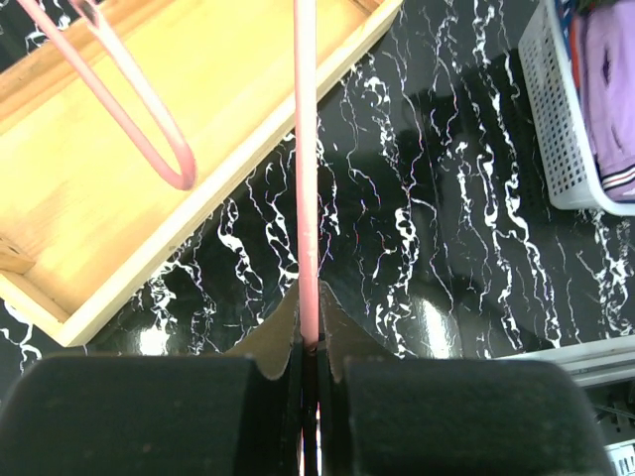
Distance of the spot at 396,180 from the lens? That's 50.7 cm.
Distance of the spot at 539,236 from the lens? That's 53.5 cm.
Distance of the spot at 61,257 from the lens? That's 40.0 cm.
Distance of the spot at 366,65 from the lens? That's 53.7 cm.
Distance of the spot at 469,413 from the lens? That's 3.1 cm.
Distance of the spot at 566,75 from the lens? That's 46.8 cm.
